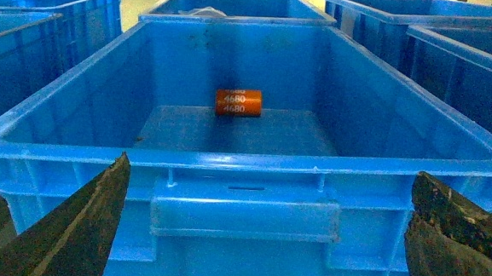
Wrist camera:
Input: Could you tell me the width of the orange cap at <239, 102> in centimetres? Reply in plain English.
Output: Best guess: 4.3 centimeters.
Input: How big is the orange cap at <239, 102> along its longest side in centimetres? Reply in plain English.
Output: Somewhere around 7.6 centimeters.
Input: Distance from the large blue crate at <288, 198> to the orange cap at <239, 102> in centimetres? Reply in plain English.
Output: Roughly 39.2 centimeters.
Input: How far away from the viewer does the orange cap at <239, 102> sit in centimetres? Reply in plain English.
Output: Estimated at 57.4 centimeters.
